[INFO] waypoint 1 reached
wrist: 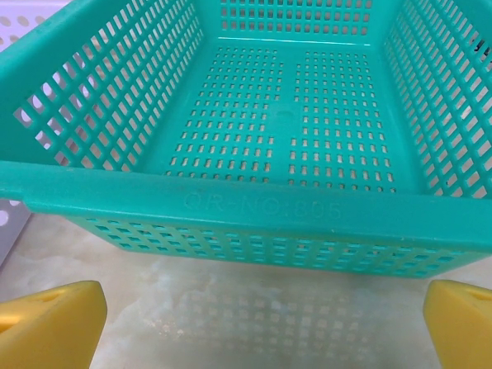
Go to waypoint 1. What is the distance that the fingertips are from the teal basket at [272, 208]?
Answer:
about 26 millimetres
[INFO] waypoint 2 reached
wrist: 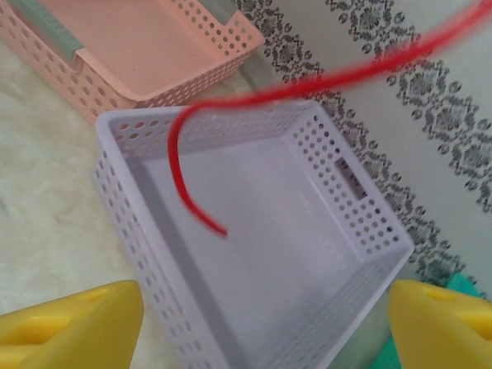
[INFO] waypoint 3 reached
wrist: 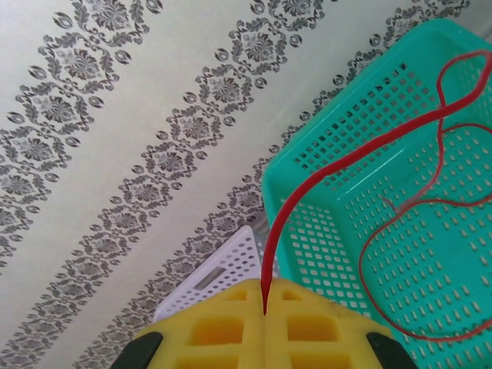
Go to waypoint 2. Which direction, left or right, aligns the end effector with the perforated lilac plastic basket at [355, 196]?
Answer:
right
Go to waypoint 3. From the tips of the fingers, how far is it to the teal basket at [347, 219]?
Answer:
about 342 millimetres
